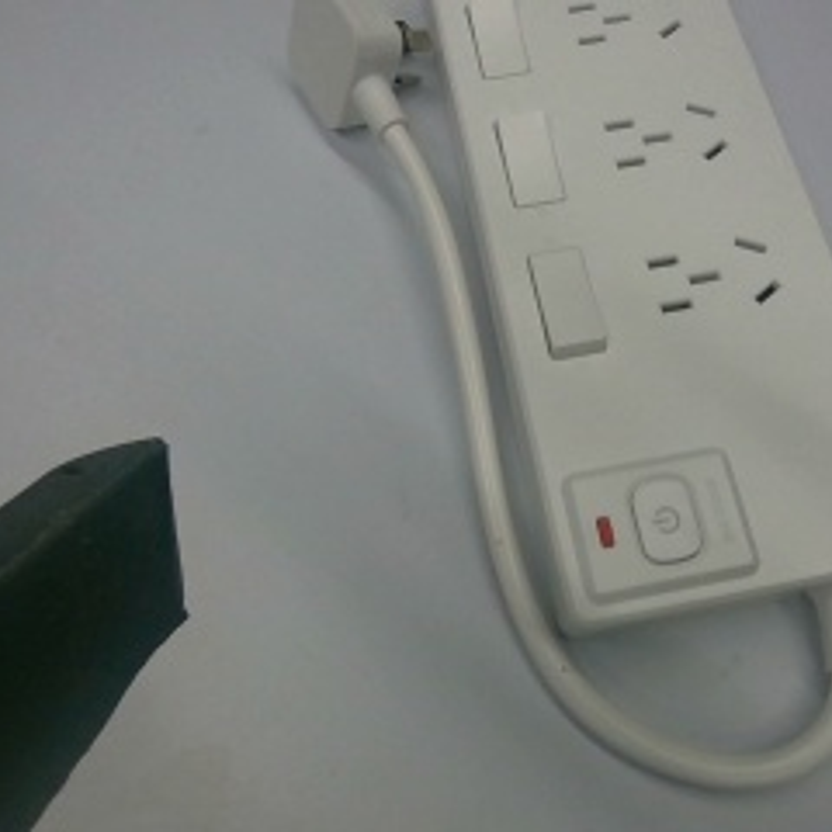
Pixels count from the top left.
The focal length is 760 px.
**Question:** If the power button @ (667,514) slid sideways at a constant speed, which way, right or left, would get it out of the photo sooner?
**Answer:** right

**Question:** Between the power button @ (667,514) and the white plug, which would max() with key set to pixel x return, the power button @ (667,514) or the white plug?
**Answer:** the power button

